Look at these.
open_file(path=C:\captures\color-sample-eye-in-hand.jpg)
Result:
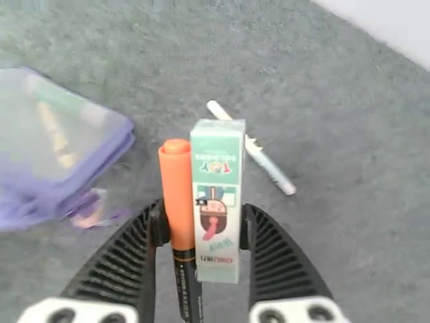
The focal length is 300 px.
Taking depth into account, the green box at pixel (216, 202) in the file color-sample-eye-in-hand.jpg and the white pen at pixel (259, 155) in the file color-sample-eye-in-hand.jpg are twenty-four centimetres apart.
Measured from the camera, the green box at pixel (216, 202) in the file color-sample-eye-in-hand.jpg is eleven centimetres away.
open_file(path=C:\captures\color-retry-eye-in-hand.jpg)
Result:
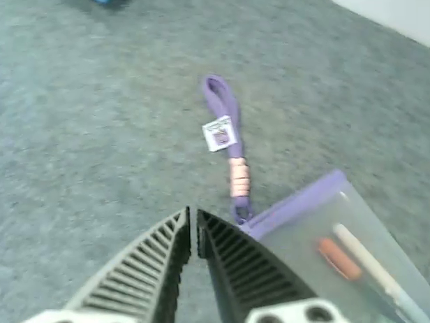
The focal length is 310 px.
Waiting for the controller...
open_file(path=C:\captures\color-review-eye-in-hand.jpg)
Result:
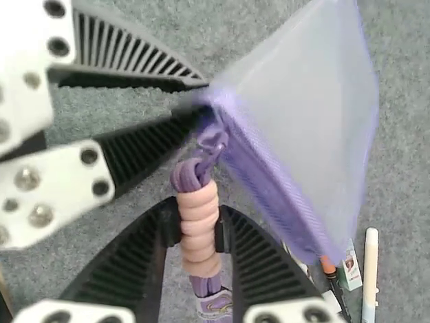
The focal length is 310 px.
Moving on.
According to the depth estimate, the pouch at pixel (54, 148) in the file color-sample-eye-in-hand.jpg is thirty-one centimetres from the camera.
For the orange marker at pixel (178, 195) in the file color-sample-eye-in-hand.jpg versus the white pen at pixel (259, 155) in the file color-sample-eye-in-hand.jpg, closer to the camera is the orange marker.
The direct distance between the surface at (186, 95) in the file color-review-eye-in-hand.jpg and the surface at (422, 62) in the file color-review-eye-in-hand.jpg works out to twenty-four centimetres.
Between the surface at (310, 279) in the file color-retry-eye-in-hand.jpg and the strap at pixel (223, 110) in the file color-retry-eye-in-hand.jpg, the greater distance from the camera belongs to the strap at pixel (223, 110) in the file color-retry-eye-in-hand.jpg.
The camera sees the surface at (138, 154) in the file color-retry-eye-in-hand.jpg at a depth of thirty centimetres.
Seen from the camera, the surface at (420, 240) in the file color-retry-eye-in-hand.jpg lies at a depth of thirty centimetres.
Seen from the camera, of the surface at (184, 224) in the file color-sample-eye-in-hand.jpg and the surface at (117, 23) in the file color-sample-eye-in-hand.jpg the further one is the surface at (117, 23) in the file color-sample-eye-in-hand.jpg.
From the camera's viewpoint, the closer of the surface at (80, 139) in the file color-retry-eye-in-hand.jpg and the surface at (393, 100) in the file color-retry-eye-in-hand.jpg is the surface at (80, 139) in the file color-retry-eye-in-hand.jpg.
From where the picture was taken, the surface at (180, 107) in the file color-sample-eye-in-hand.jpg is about thirty-five centimetres away.
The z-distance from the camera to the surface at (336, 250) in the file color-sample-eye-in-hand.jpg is thirty-five centimetres.
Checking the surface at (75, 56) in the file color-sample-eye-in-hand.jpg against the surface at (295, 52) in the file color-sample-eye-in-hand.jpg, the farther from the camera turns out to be the surface at (295, 52) in the file color-sample-eye-in-hand.jpg.
